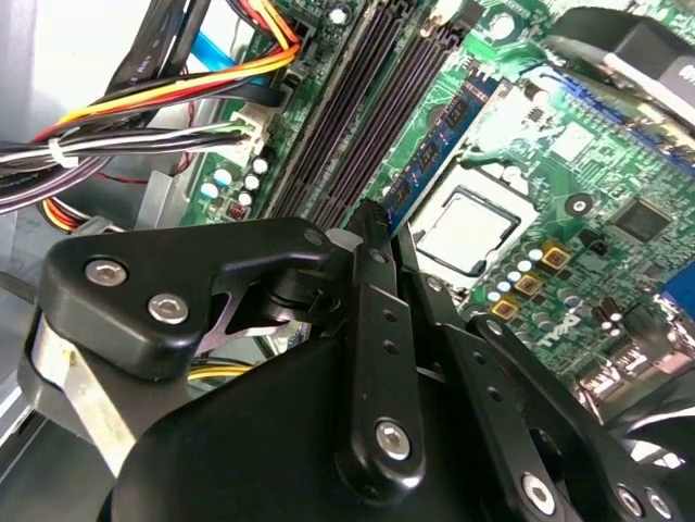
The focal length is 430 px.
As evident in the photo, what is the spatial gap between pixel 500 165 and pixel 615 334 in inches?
4.81

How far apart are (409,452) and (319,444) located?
0.55 inches

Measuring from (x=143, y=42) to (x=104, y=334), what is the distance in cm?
8.5

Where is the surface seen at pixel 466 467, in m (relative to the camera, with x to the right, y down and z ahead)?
(0.021, 0.037, 0.075)

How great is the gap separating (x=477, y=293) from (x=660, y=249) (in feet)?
0.29

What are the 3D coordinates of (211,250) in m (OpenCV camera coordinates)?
(-0.029, -0.001, 0.092)

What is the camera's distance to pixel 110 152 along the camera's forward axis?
136mm

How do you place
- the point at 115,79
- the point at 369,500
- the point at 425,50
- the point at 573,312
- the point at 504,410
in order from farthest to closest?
1. the point at 573,312
2. the point at 425,50
3. the point at 115,79
4. the point at 504,410
5. the point at 369,500

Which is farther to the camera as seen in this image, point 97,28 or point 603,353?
point 603,353

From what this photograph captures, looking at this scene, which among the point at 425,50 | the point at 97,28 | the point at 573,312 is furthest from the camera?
the point at 573,312

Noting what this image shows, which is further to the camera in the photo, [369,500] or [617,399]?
[617,399]

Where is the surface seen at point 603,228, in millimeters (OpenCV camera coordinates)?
(120, -13, 199)

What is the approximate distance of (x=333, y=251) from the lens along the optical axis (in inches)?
4.99

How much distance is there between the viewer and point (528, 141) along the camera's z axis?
17.8 cm

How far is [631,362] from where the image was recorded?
233mm

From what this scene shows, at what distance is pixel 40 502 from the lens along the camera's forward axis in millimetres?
203

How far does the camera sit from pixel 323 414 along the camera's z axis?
0.07m

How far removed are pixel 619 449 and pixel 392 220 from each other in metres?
0.10

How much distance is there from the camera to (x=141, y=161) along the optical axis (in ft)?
0.69

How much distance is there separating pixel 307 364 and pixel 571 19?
0.12 metres

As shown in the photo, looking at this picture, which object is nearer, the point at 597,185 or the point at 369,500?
the point at 369,500

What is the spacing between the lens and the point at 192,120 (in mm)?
179

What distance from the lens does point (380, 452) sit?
0.06 meters
